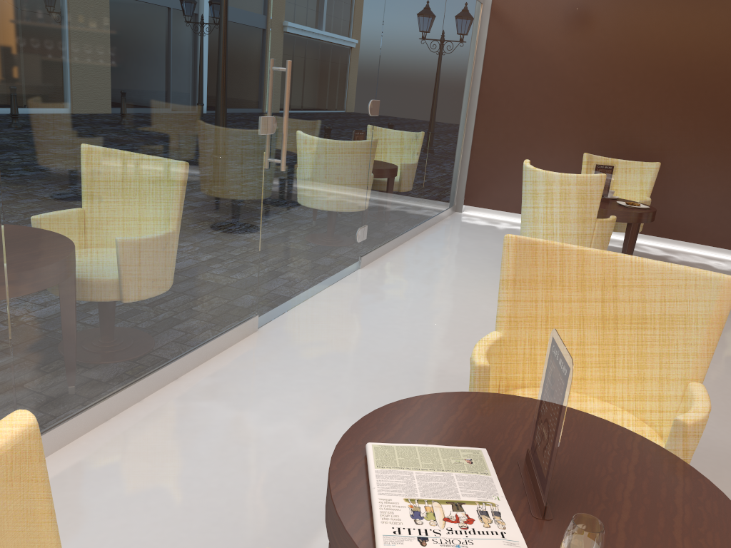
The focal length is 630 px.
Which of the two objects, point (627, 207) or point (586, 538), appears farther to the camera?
point (627, 207)

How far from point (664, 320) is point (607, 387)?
0.32 meters

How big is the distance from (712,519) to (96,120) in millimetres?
2253

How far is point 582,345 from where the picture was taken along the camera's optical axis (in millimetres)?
2289

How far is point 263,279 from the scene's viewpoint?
3.75 metres

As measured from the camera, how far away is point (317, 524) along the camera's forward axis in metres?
2.18

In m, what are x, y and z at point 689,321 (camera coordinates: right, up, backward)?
(1.04, -0.15, -2.03)

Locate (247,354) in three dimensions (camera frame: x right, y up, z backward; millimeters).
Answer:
(-642, -441, -3442)

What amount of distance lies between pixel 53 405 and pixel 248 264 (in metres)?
1.37

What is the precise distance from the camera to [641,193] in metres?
6.30

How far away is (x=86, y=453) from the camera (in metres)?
2.45

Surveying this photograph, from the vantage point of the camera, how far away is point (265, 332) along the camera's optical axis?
3761 mm

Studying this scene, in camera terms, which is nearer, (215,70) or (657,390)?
(657,390)

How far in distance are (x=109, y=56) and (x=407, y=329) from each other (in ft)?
7.86

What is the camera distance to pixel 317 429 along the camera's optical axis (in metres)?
2.78

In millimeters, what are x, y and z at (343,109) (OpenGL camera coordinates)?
(-149, 1129, -4345)

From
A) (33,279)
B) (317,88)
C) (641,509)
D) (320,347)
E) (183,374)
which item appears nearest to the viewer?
(641,509)

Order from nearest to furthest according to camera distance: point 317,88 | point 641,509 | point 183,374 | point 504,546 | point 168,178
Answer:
point 504,546 < point 641,509 < point 168,178 < point 183,374 < point 317,88

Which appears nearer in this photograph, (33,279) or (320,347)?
(33,279)

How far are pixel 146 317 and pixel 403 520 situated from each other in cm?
196

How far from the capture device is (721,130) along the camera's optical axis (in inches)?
269

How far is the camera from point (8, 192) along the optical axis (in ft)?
6.69

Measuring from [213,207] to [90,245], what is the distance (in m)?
0.80
